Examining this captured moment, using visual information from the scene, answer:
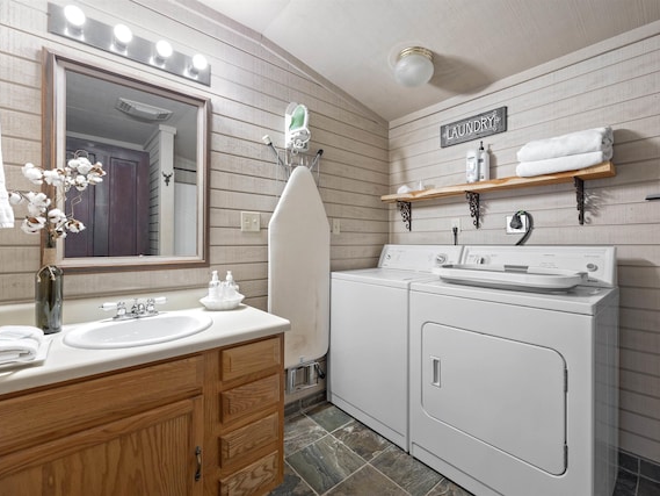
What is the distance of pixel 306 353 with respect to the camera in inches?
81.9

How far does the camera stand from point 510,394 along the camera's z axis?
1.26m

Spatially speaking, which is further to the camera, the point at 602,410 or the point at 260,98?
the point at 260,98

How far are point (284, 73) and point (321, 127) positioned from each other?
0.41m

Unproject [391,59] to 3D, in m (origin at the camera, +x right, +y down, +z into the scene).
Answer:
(0.40, -1.20, 1.97)

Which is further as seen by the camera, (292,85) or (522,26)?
(292,85)

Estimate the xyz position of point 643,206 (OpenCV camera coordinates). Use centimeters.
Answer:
(157, -21, 148)

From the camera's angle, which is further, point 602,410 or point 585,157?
point 585,157

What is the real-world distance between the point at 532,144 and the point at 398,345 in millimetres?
1332

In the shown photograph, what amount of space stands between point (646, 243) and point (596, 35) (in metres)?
1.10

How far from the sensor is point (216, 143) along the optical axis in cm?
180

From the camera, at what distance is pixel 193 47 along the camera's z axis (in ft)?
5.67

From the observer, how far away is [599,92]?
1611 mm

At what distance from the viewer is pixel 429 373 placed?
156 centimetres

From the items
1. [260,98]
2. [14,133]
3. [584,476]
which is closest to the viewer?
[584,476]

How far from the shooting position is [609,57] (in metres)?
1.57

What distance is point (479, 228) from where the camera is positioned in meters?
2.07

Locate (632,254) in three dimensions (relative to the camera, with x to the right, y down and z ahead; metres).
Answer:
(1.54, 0.04, 1.50)

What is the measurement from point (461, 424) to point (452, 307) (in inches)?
21.7

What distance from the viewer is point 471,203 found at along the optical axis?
207cm

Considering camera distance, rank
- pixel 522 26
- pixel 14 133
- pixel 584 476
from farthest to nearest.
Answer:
pixel 522 26, pixel 14 133, pixel 584 476

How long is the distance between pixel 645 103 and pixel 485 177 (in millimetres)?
793

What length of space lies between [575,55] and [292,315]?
2.24 m
